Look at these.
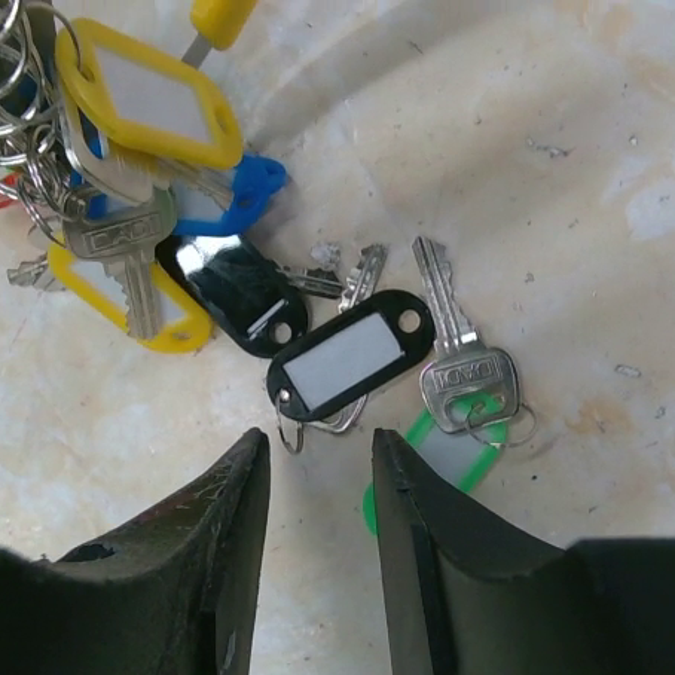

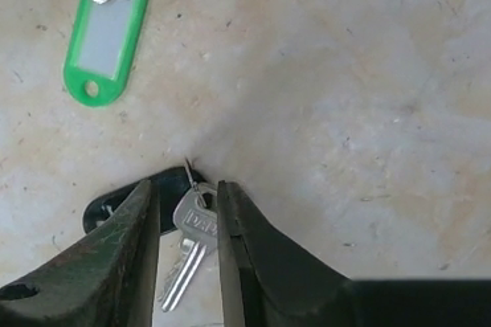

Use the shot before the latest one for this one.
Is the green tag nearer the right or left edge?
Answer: right
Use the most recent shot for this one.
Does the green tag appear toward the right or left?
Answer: left
